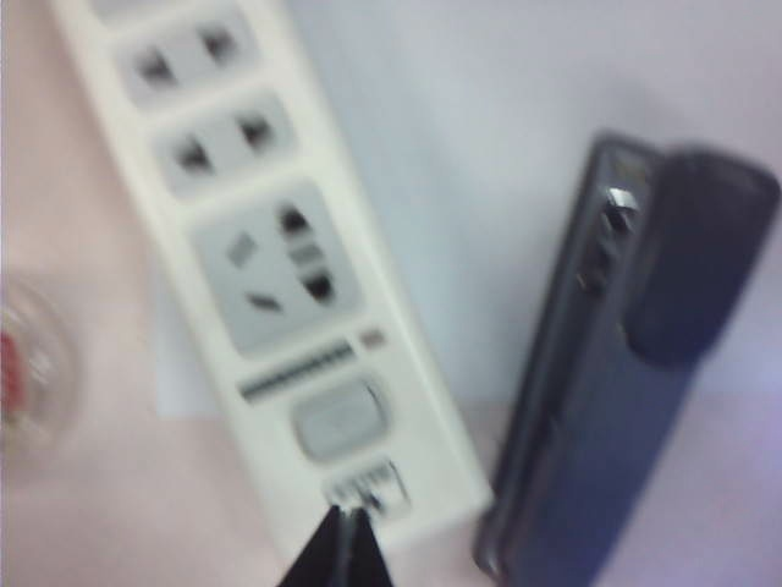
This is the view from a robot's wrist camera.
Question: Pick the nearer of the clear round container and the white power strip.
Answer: In this photo, of the clear round container and the white power strip, the one closer to the camera is the white power strip.

